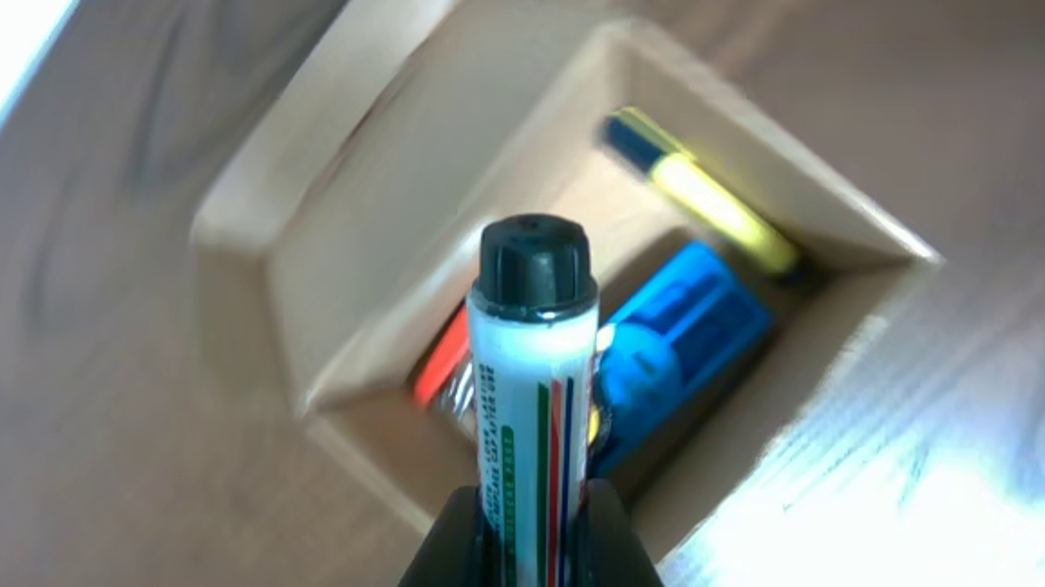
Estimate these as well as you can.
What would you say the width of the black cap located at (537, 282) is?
~1.2 cm.
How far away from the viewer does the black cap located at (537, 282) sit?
~6.2 cm.
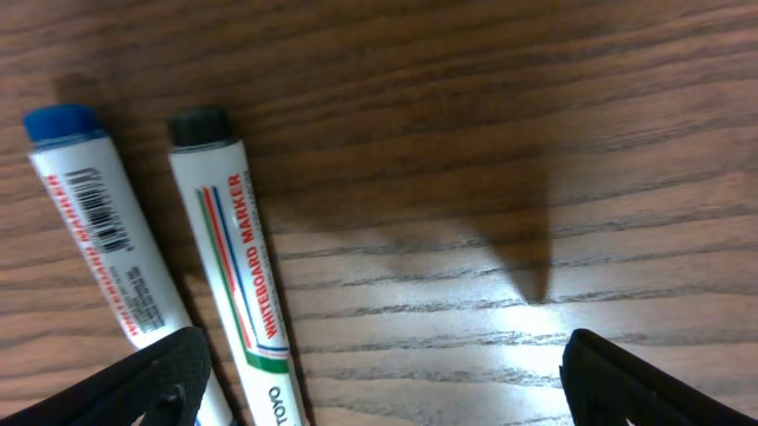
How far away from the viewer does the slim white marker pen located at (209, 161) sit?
~8.2 cm.
